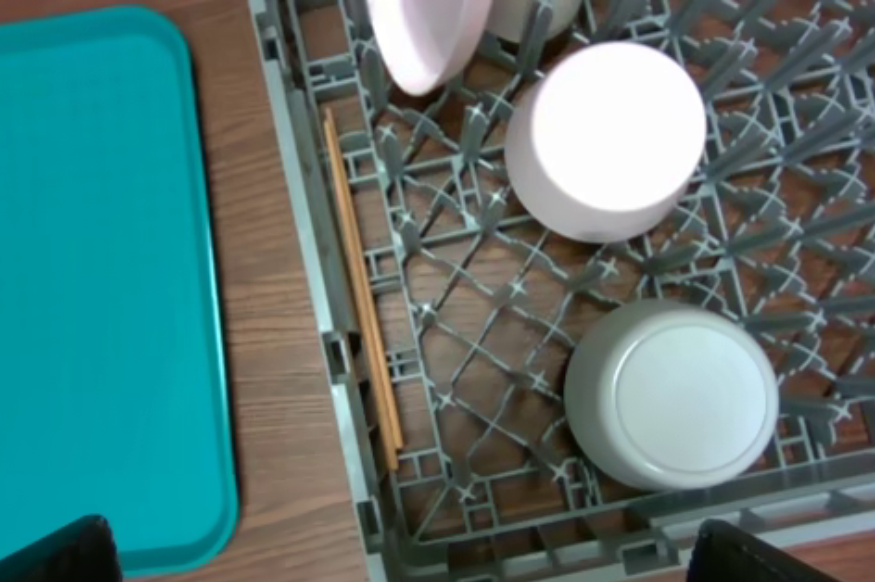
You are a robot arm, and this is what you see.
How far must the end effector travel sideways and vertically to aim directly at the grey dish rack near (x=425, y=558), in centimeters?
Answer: right 1.4 cm, then down 22.4 cm
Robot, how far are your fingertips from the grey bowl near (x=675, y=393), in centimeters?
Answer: 27.9 cm
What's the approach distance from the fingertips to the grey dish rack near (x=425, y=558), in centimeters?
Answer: 22.0 cm
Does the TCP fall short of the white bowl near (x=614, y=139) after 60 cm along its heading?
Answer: nope
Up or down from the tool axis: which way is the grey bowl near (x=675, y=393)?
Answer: down
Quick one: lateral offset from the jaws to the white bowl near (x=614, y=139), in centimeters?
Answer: right 11.9 cm
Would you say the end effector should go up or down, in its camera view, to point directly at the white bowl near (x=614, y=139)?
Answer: up
